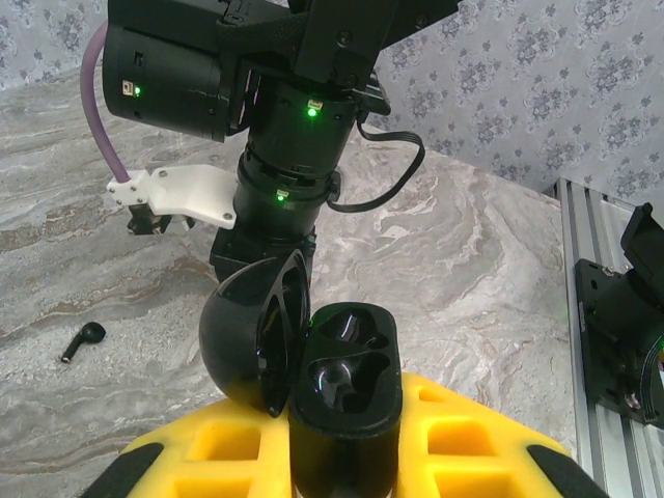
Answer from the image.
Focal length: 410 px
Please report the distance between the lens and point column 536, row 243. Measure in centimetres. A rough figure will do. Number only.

51

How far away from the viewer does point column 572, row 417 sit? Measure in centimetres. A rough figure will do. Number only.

34

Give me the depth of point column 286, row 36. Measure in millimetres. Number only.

181

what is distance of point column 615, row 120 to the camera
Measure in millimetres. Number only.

585

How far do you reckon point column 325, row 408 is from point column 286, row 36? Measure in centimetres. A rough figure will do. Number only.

17

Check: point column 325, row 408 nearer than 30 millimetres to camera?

No.

